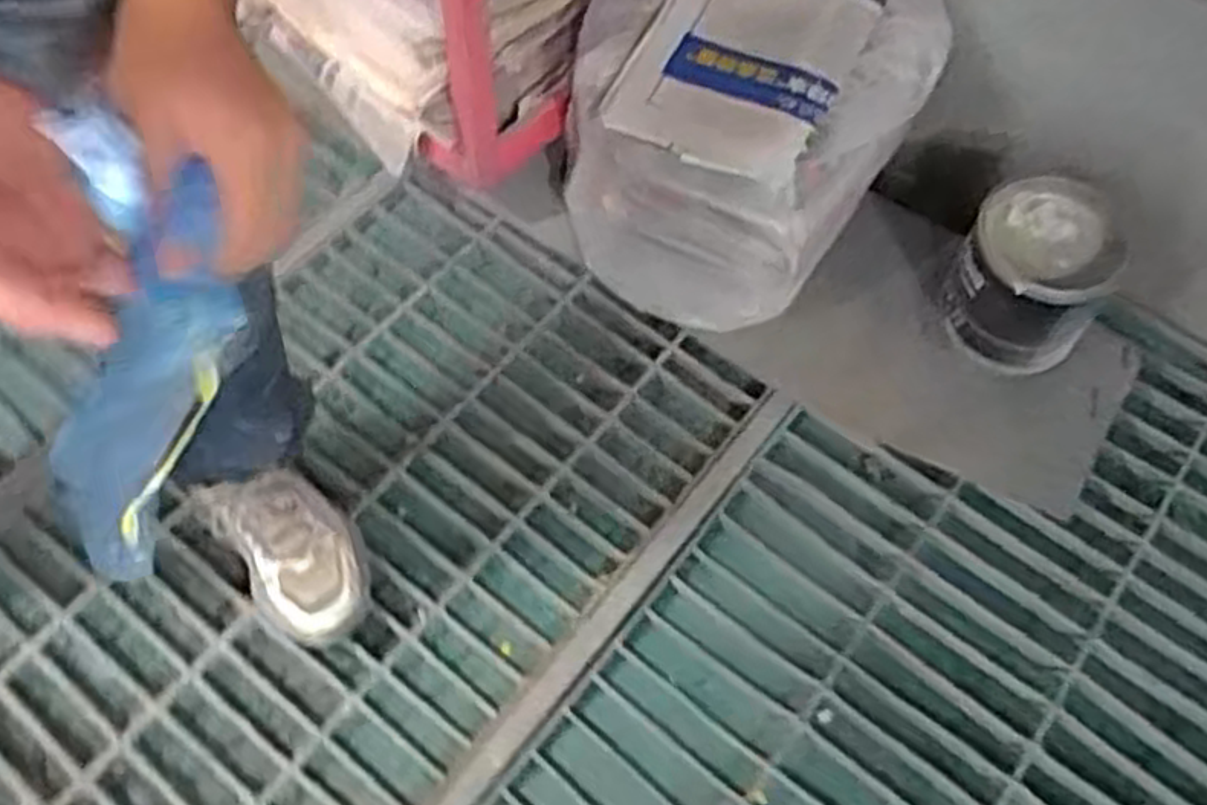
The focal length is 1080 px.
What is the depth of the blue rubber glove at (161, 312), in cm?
50.5
